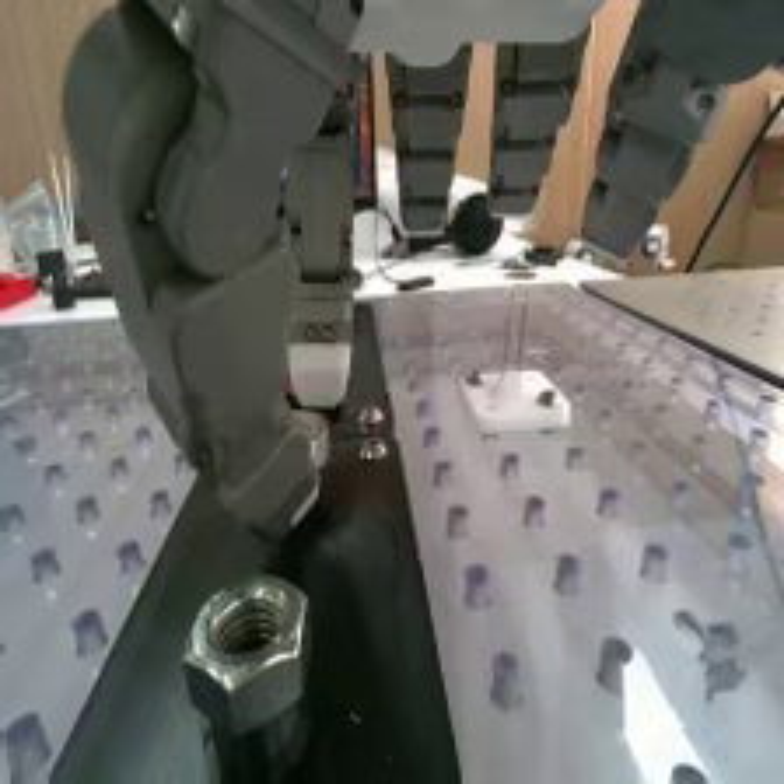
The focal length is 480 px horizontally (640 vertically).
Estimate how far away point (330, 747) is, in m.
0.082
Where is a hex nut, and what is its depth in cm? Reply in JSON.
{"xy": [260, 666], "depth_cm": 7.3}
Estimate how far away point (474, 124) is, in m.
2.304
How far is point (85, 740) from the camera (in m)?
0.084
